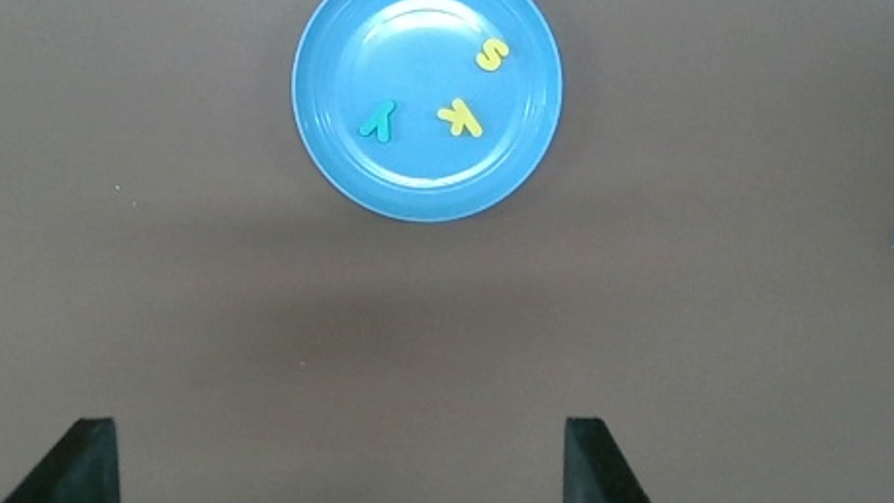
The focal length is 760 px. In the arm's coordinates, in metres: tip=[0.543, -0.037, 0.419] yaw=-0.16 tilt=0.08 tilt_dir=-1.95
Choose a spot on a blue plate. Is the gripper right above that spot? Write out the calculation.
Blue plate: pixel (427, 61)
Spot straight below the gripper: (387, 138)
Gap right in the picture ≈ 0.031 m
Gap up in the picture ≈ 0.057 m
Picture right, in the arm's axes = (cos(yaw), sin(yaw)) = (cos(-0.16), sin(-0.16)) = (0.987, -0.159)
Picture up, in the arm's axes = (-sin(yaw), cos(yaw)) = (0.159, 0.987)
Move = gap right × picture right + gap up × picture up = 0.031 × (0.987, -0.159) + 0.057 × (0.159, 0.987) = (0.040, 0.051) m
Goal = tip + move = (0.543, -0.037) + (0.040, 0.051) = (0.583, 0.014) m
Distance to move = √(0.040² + 0.051²) = 0.065 m
Lined up (within 0.02 m)? 0.065 ≥ 0.02, so no
